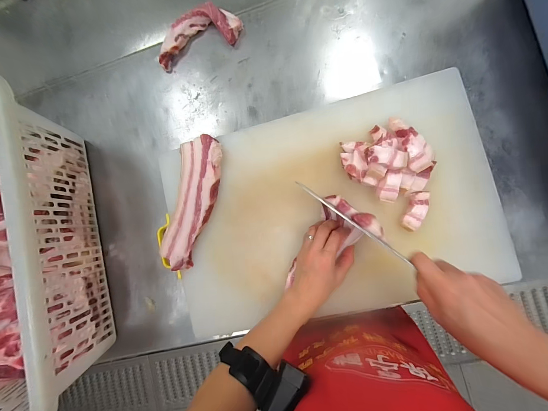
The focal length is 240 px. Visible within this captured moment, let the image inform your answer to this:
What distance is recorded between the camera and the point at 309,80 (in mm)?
451

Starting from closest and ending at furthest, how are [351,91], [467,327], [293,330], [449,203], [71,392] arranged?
[467,327] → [293,330] → [449,203] → [351,91] → [71,392]

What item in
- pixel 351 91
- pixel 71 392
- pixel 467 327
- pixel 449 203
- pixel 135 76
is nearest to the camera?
pixel 467 327

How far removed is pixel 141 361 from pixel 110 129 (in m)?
1.488

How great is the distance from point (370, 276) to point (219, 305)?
275 millimetres

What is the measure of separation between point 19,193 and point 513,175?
0.750 m

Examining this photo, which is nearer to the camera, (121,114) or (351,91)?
(351,91)

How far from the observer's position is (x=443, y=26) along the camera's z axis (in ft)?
1.396

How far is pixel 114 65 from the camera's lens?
519mm

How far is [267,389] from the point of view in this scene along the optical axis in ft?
0.959

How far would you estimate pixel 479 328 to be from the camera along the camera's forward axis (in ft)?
0.761

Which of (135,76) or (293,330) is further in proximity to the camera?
(135,76)

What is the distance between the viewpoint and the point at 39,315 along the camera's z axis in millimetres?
316

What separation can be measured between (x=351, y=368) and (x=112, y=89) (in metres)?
0.662

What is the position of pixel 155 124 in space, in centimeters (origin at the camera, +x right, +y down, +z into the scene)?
(-24.2, -16.6, 49.3)

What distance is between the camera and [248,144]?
441mm

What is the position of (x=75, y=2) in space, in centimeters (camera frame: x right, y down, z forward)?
(-45.3, -46.4, 55.5)

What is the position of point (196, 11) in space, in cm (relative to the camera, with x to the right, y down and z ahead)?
(-14.8, -37.3, 46.5)

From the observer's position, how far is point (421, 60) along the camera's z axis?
16.77 inches

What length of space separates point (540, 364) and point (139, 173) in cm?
61.6

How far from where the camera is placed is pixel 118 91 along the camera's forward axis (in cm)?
51.4

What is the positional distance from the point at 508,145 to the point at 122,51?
75.7 cm

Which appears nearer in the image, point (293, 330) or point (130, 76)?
point (293, 330)
